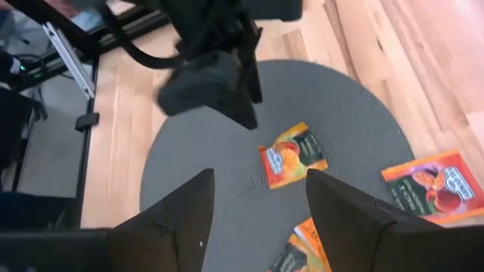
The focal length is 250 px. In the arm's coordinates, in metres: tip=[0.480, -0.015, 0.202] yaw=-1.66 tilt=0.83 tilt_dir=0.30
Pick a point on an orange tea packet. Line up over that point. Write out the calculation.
Orange tea packet: pixel (293, 156)
Spot straight below the gripper: (315, 215)
Error right in the image ≈ -0.020 m
Error up in the image ≈ 0.074 m
Image right, in the arm's axes = (cos(yaw), sin(yaw)) = (cos(-1.66), sin(-1.66)) = (-0.089, -0.996)
Image up, in the arm's axes = (-sin(yaw), cos(yaw)) = (0.996, -0.089)
Move = error right × image right + error up × image up = -0.020 × (-0.089, -0.996) + 0.074 × (0.996, -0.089) = (0.075, 0.013) m
Target = tip + move = (0.480, -0.015) + (0.075, 0.013) = (0.555, -0.002) m
Length of the move = √(0.075² + 0.013²) = 0.076 m
Lined up before the move (within 0.02 m)? 0.076 ≥ 0.02, so no
